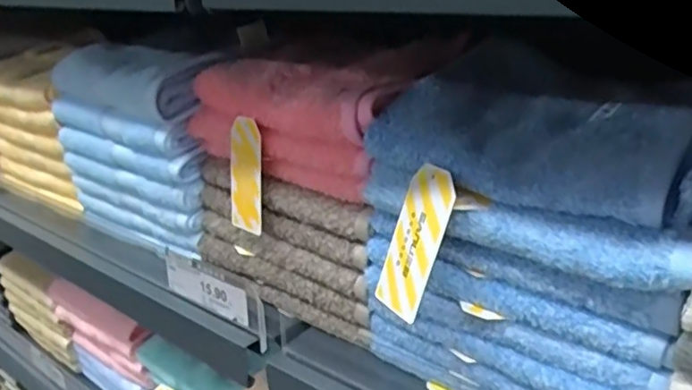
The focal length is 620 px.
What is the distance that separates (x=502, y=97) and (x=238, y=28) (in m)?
0.240

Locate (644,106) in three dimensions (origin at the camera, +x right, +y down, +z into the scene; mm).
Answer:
(171, -50, 357)

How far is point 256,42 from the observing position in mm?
532

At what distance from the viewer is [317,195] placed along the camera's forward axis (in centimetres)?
43.5

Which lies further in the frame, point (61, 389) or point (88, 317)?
point (61, 389)

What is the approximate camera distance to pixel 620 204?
28.4cm

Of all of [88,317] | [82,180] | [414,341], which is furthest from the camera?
[88,317]

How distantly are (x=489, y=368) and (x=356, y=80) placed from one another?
0.696 feet

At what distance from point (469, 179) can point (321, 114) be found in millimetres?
117

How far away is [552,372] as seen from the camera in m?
0.332

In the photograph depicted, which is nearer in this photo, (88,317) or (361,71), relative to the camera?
(361,71)

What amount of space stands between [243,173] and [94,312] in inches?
18.60

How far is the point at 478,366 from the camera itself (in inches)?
14.49

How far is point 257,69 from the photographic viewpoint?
47.3 centimetres

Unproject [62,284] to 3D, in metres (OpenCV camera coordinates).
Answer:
(-0.388, 0.122, 0.852)

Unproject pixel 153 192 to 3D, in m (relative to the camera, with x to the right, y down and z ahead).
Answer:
(-0.169, -0.002, 0.547)

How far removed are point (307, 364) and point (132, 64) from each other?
294mm

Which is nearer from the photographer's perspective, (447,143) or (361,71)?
(447,143)

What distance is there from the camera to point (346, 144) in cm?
40.1

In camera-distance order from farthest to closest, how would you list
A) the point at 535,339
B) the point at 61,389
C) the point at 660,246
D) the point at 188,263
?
1. the point at 61,389
2. the point at 188,263
3. the point at 535,339
4. the point at 660,246

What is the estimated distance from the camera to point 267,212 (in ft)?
1.538

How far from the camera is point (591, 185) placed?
294 mm

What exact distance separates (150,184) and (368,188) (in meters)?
0.248
